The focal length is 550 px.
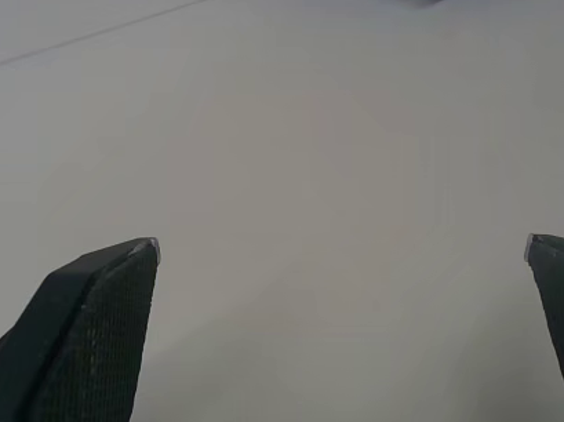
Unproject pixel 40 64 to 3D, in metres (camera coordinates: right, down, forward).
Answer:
(-0.113, -0.069, 0.256)

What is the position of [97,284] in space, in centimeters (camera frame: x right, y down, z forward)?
(-2.5, 1.0, 7.6)

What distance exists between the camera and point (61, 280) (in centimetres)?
7.5

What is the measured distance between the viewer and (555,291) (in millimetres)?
90

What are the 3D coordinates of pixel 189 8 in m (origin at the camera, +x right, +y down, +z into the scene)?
(-0.049, -0.109, 0.292)

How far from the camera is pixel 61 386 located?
6.4 centimetres

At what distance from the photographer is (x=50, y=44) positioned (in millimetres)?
270

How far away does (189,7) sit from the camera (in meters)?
0.293

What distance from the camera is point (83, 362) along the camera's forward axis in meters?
0.069

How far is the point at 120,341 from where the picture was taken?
83 millimetres

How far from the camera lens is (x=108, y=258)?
0.086 meters

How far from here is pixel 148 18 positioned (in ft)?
0.937
